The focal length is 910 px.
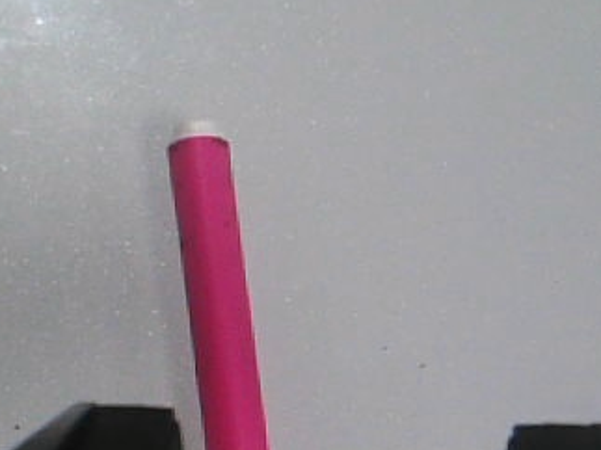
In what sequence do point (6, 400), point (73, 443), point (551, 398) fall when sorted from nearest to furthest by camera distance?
point (73, 443) → point (6, 400) → point (551, 398)

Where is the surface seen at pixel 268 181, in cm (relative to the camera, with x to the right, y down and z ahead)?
(-0.9, -1.2, 25.0)

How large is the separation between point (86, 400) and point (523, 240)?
127 mm

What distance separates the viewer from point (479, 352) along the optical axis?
24.9cm

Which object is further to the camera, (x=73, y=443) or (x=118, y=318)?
(x=118, y=318)

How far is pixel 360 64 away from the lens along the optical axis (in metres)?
0.261

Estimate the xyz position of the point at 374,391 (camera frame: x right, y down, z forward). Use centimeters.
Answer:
(2.0, 4.5, 24.3)

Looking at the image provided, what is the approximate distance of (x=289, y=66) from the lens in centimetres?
25.8

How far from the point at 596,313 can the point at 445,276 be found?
0.046 m

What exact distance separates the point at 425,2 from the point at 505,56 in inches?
1.11

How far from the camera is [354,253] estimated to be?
0.250 m

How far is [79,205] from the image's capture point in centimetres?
24.1

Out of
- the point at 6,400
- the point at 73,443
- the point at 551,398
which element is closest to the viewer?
the point at 73,443

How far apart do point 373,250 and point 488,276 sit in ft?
0.112

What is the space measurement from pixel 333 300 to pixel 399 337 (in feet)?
0.068

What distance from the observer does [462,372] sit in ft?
0.812

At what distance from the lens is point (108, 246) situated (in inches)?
9.44

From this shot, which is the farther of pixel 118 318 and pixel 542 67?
pixel 542 67

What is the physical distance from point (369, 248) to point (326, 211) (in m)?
0.016

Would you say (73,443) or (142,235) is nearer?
(73,443)

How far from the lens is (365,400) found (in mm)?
242

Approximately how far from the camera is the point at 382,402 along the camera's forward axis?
24.3 cm

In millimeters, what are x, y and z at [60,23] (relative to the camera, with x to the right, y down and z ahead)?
(-63, -53, 250)
